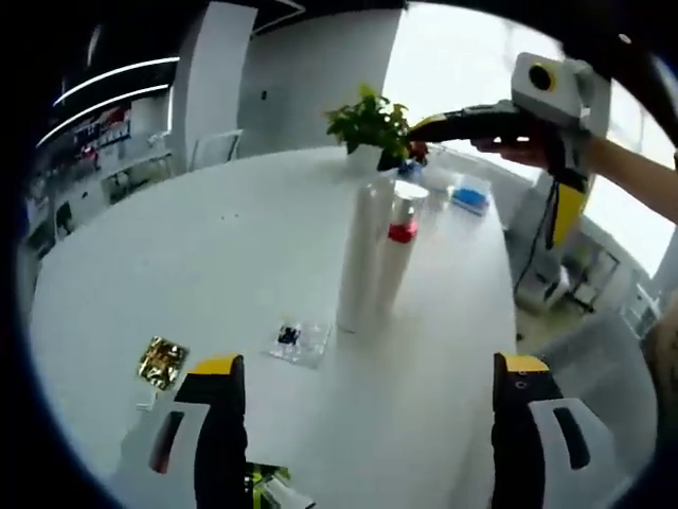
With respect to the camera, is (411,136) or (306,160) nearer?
(411,136)

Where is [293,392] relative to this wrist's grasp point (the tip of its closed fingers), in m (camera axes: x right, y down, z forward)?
(-0.064, 0.081, 0.066)

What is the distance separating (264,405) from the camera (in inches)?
6.72

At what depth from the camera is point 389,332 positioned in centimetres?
27.5

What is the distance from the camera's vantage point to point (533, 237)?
1.182m

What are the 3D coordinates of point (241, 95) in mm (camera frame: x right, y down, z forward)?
(-1735, -2390, 2246)

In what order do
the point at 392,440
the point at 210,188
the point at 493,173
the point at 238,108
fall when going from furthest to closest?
1. the point at 238,108
2. the point at 493,173
3. the point at 210,188
4. the point at 392,440

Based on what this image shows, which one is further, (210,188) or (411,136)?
(210,188)

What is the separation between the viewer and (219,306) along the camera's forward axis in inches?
9.99

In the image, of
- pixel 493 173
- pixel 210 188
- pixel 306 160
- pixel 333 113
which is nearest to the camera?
pixel 210 188

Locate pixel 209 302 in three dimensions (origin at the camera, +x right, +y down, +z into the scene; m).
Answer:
(-0.208, 0.057, 0.254)

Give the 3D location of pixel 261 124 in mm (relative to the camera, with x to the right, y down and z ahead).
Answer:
(-1373, -1879, 2460)

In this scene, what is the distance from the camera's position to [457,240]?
1.746 ft

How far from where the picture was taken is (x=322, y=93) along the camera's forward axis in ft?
6.818

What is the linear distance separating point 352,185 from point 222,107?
7.927 feet

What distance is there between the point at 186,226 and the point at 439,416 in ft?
1.872

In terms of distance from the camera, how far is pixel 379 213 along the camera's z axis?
163 mm

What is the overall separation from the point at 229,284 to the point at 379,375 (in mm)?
241

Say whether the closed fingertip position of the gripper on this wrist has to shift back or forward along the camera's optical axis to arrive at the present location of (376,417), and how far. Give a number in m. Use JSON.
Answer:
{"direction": "forward", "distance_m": 0.058}

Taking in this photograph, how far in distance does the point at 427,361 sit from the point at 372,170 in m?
0.859

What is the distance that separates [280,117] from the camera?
92.66 inches

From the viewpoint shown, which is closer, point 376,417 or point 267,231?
point 376,417

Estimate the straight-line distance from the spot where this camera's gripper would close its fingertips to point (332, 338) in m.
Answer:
0.140

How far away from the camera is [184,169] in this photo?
5.839 ft

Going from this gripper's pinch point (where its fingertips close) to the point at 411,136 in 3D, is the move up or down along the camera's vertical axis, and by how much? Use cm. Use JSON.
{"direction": "up", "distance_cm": 17.1}

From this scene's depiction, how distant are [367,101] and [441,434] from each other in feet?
3.408
